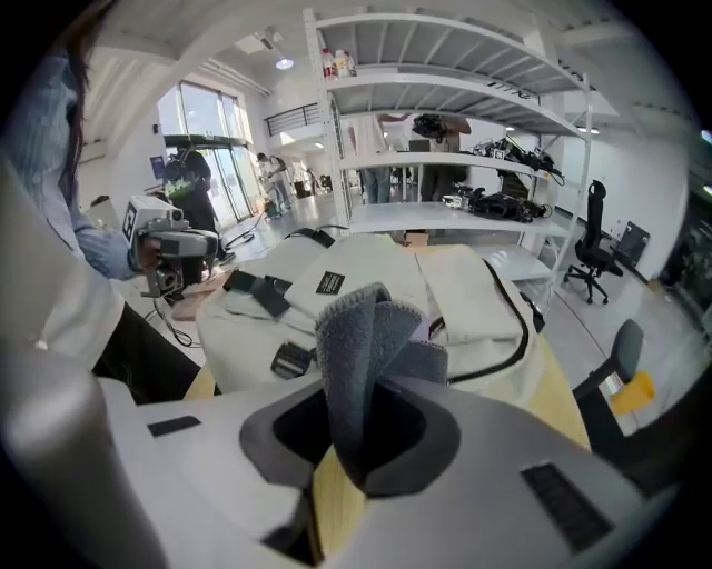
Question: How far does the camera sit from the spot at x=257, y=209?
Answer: 463.3 centimeters

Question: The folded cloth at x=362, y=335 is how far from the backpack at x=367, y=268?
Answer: 19.1 centimeters

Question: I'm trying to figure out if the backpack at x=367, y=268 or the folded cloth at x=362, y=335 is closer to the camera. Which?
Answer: the folded cloth

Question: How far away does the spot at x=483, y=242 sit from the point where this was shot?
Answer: 158.1 centimeters

